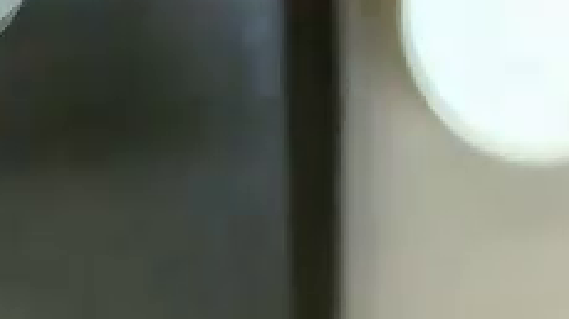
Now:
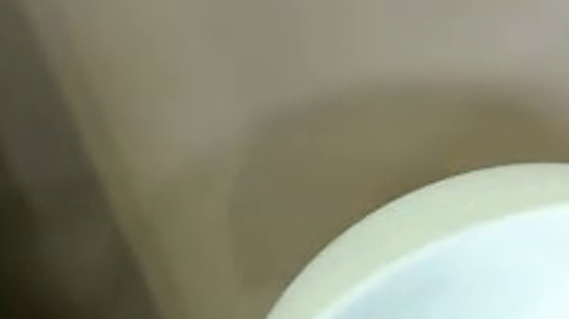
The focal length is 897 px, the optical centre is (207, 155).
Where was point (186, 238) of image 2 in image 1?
out of view
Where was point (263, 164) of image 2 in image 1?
out of view
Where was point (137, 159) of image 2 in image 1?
out of view
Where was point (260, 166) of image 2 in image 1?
out of view
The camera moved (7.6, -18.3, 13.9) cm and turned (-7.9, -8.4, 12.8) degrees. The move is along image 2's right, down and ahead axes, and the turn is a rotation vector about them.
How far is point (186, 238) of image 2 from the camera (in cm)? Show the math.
In image 1: out of view, so can't triangulate
Depth ≈ 16.7 cm
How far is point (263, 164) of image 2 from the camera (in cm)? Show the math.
In image 1: out of view, so can't triangulate
Depth ≈ 16.3 cm
